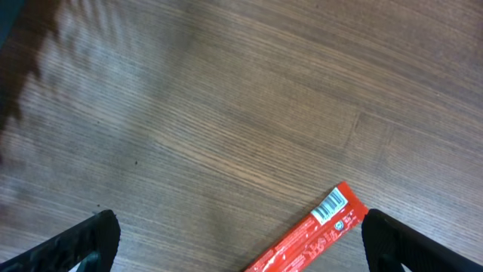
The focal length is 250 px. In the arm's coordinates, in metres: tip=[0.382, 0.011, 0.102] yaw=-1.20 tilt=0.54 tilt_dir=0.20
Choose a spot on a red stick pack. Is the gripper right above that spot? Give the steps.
Red stick pack: at (341, 211)
Spot straight below the gripper: (227, 185)
Error right in the picture ≈ 0.098 m
Error up in the picture ≈ -0.022 m
Picture right, in the arm's axes = (cos(yaw), sin(yaw)) = (cos(-1.20), sin(-1.20)) = (0.362, -0.932)
Picture up, in the arm's axes = (-sin(yaw), cos(yaw)) = (0.932, 0.362)
Move = error right · picture right + error up · picture up = 0.098 · (0.362, -0.932) + (-0.022) · (0.932, 0.362) = (0.015, -0.099) m
New position = tip + move = (0.382, 0.011) + (0.015, -0.099) = (0.397, -0.088) m
Distance to move = √(0.015² + (-0.099)²) = 0.100 m
Lined up (within 0.02 m)? 0.100 ≥ 0.02, so no
